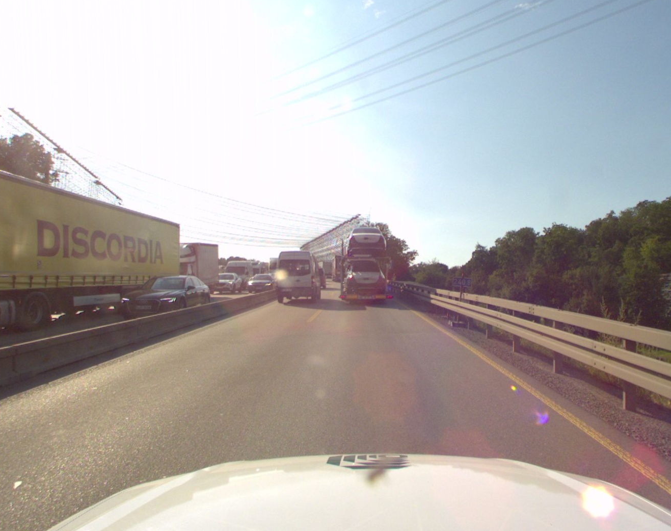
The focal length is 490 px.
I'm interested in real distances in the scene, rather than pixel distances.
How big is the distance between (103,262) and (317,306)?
917 cm

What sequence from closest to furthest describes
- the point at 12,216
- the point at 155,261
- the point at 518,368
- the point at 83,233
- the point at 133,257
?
the point at 518,368 < the point at 12,216 < the point at 83,233 < the point at 133,257 < the point at 155,261

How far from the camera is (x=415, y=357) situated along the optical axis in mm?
8594

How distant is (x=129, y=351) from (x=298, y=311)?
33.5 ft

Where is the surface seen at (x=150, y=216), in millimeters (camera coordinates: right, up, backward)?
(-7870, 2076, -21791)

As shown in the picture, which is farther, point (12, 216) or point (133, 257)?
point (133, 257)

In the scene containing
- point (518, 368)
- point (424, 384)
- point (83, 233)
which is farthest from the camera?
point (83, 233)

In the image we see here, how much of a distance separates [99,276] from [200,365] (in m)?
10.7

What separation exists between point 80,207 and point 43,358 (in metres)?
9.46

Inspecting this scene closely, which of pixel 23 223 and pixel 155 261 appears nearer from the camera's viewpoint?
pixel 23 223

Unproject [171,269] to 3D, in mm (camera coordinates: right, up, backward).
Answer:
(-7715, -179, -24093)

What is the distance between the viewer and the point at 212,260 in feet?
106

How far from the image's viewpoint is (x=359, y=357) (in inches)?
340

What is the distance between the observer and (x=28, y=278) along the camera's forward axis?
44.3ft

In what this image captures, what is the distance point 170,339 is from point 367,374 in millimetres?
6065

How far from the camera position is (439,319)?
1578 centimetres

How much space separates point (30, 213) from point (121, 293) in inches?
228

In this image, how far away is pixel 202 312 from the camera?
1595 centimetres

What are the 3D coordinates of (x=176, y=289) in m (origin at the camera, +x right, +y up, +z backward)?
(-5.36, -0.83, -17.19)

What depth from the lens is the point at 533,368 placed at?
7.58 m

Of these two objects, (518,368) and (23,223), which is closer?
(518,368)

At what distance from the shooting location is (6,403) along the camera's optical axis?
6131mm

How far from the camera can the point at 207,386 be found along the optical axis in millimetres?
6710
